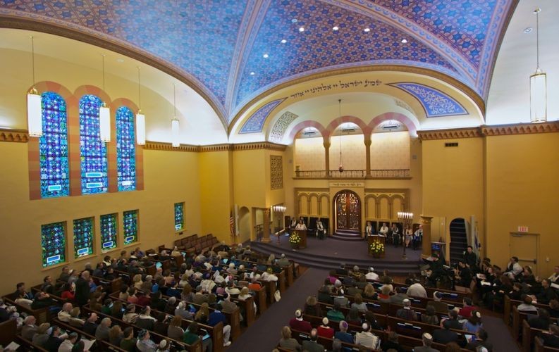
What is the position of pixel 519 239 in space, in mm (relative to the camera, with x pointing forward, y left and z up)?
(9984, -8143, -2144)

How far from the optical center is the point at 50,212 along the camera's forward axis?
32.2 feet

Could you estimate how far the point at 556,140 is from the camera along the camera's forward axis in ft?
31.0

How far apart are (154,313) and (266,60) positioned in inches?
382

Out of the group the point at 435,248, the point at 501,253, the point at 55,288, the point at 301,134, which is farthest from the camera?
the point at 301,134

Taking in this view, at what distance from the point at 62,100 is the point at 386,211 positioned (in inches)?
574

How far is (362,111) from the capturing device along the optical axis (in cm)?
1544

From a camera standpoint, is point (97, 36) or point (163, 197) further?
point (163, 197)

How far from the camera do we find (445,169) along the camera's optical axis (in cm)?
1124

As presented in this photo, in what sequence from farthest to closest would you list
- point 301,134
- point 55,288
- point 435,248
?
1. point 301,134
2. point 435,248
3. point 55,288

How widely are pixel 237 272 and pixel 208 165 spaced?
7.77 meters

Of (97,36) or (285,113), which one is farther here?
(285,113)

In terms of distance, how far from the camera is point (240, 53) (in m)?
11.3

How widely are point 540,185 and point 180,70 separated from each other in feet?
44.5

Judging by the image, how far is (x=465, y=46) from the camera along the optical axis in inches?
356

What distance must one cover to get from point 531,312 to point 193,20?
1207 cm

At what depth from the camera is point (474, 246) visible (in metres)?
11.0

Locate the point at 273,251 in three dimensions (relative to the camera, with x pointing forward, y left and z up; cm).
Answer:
(1409, 27, -363)

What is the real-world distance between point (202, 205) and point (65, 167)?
272 inches

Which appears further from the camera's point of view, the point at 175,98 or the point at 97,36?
the point at 175,98

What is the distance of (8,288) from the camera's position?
28.5 ft

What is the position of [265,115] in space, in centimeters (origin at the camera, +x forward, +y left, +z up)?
(1466, 70, 301)

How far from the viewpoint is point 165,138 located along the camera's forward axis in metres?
14.1
